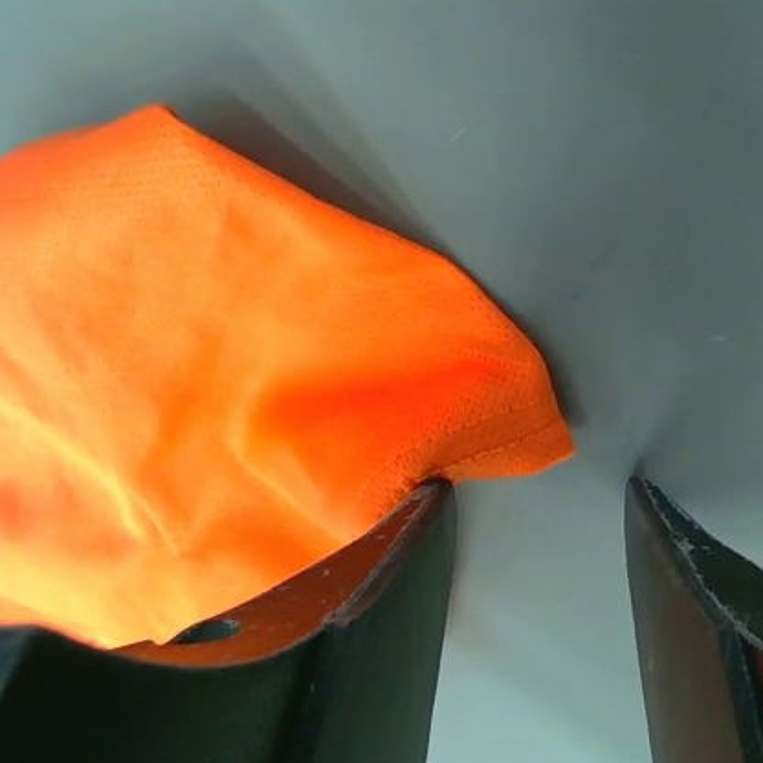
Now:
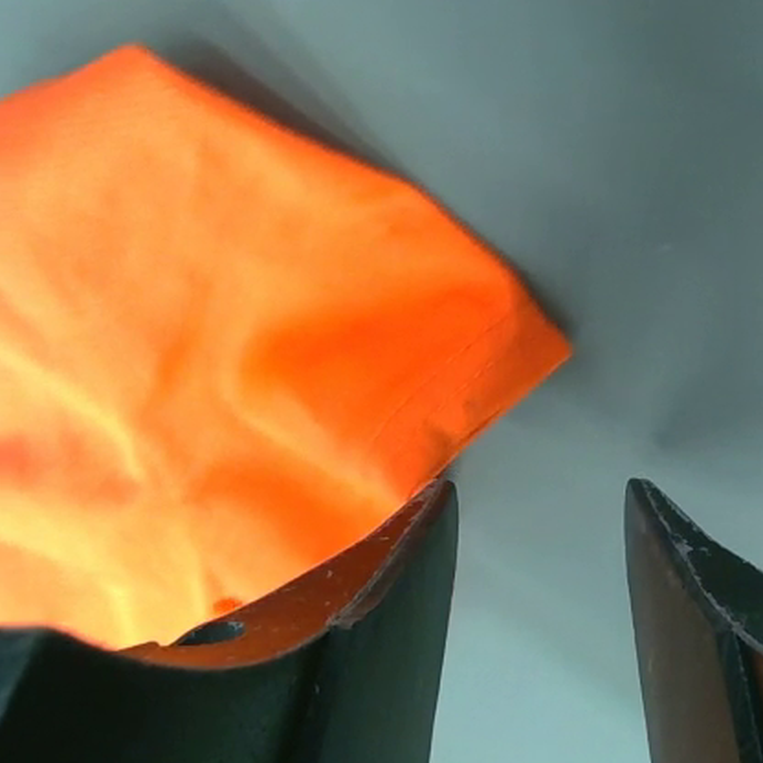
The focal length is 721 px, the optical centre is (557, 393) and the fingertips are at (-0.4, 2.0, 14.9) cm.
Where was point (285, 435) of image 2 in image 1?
[287, 492]
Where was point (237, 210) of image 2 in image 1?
[257, 272]
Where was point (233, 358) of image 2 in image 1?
[241, 415]
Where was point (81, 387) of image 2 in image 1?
[79, 443]
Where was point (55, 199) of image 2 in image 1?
[64, 256]
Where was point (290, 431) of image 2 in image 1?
[292, 489]
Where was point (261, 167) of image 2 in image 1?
[286, 232]
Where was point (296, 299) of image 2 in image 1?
[310, 359]
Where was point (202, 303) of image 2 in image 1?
[212, 361]
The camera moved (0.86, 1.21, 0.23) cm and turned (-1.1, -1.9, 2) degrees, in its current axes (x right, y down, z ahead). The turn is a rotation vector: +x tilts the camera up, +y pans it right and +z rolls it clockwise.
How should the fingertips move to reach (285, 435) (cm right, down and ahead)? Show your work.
In image 1: (287, 492)
Lens distortion: small
With the camera's turn undone = (287, 492) rotated by (1.1, 1.9, -2) degrees = (318, 486)
Parallax in y = 486 − 435 = 51 px
Pixels from centre = 486 − 393 = 93 px
Depth = (focal length × move down − pixels from centre × move ahead) ÷ parallax = (721 × 1.21 − 93 × 0.23) ÷ 51 = (872.41 − 21.39) ÷ 51 = 851.02 ÷ 51 = 16.7 cm
Right of the camera = (x − centre x) × depth ÷ focal length = (285 − 557) × 16.7 ÷ 721 = -6.3 cm
Down from the camera = (y − centre y) × depth ÷ focal length = (435 − 393) × 16.7 ÷ 721 = 1.0 cm
Offset = (right, down, depth) − fingertips = (-6.3, 1.0, 16.7) − (-0.4, 2.0, 14.9) = (-5.9, -1.0, 1.8) cm
Between the fingers? no
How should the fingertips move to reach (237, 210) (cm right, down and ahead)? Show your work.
In image 1: (257, 272)
Lens distortion: small
With the camera's turn undone = (257, 272) rotated by (1.1, 1.9, -2) degrees = (280, 269)
Parallax in y = 269 − 210 = 59 px
Pixels from centre = 269 − 393 = -124 px
Depth = (focal length × move down − pixels from centre × move ahead) ÷ parallax = (721 × 1.21 − (-124) × 0.23) ÷ 59 = (872.41 − (-28.52)) ÷ 59 = 900.93 ÷ 59 = 15.3 cm
Right of the camera = (x − centre x) × depth ÷ focal length = (237 − 557) × 15.3 ÷ 721 = -6.8 cm
Down from the camera = (y − centre y) × depth ÷ focal length = (210 − 393) × 15.3 ÷ 721 = -3.9 cm
Offset = (right, down, depth) − fingertips = (-6.8, -3.9, 15.3) − (-0.4, 2.0, 14.9) = (-6.4, -5.9, 0.4) cm
Between the fingers? no
